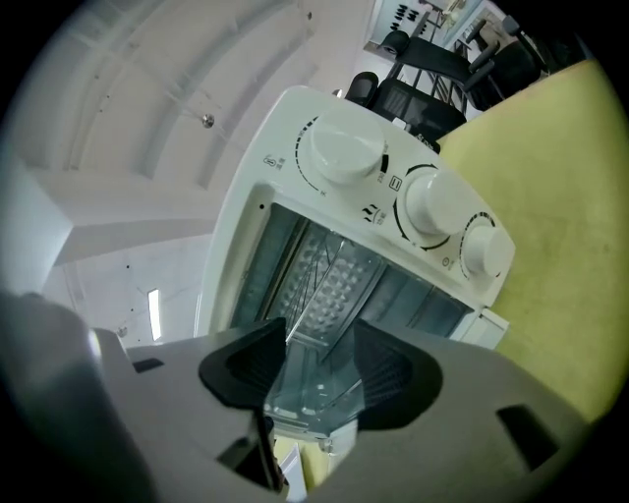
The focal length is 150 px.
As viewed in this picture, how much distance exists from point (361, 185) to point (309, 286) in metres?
0.326

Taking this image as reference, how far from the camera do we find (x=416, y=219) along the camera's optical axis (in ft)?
0.256

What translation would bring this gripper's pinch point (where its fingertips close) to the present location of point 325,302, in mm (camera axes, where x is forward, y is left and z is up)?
(271, -31, -92)

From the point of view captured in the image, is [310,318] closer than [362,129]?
No

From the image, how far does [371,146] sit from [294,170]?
1.72 inches

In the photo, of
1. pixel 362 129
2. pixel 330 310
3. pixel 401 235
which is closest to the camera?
pixel 362 129

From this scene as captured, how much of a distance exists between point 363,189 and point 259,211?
6.6 cm

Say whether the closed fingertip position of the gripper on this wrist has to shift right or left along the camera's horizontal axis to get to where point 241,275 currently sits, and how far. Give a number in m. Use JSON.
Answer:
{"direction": "left", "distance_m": 0.049}

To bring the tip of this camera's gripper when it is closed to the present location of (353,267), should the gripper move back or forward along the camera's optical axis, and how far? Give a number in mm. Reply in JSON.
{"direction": "forward", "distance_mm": 249}

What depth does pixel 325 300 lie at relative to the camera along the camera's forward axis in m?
0.377

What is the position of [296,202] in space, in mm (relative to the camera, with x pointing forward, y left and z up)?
(88, 12, 27)

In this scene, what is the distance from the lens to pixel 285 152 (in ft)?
0.257

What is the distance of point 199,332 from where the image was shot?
0.106 metres

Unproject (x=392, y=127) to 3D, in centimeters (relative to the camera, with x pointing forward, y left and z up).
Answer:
(7.3, -4.8, 7.6)

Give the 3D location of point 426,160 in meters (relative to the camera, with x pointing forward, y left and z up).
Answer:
(0.075, -0.070, 0.056)

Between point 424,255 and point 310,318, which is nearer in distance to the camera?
point 424,255

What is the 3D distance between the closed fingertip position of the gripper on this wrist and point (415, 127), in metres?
0.532

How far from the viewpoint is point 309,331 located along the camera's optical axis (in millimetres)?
394

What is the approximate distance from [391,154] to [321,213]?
57mm

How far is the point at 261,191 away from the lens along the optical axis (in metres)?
0.086

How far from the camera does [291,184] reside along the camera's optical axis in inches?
3.23

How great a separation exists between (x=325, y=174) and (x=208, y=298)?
122 millimetres

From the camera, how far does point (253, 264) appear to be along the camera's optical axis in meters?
0.111

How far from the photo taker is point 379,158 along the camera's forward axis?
63mm

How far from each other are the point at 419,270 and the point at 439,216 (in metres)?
0.042

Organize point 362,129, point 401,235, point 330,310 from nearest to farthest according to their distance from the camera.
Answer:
1. point 362,129
2. point 401,235
3. point 330,310
